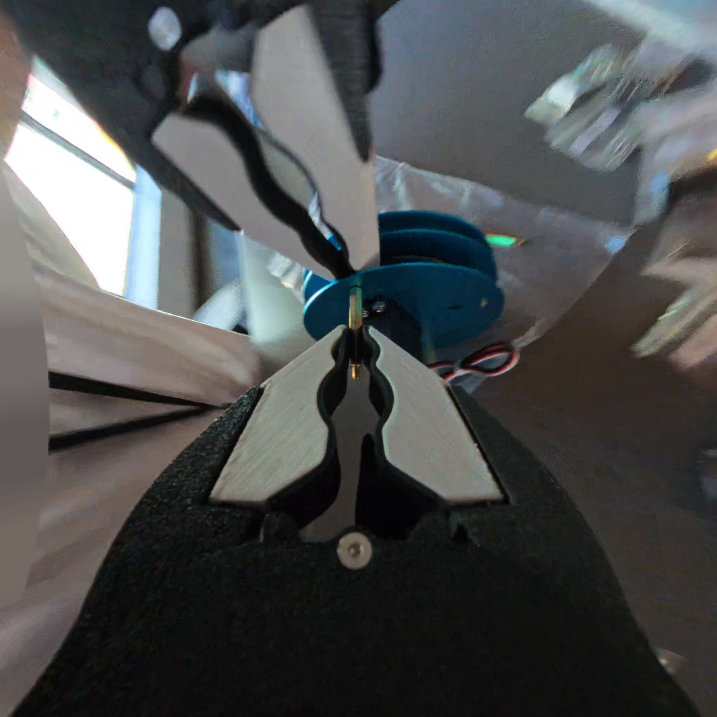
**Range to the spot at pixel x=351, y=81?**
The spot at pixel x=351, y=81 sits about 8.6 centimetres away.

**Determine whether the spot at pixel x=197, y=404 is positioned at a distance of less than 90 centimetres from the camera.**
yes

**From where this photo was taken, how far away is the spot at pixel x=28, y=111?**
The camera is 201.7 centimetres from the spot at pixel x=28, y=111.

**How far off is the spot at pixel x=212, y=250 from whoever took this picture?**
219.0 centimetres, roughly.

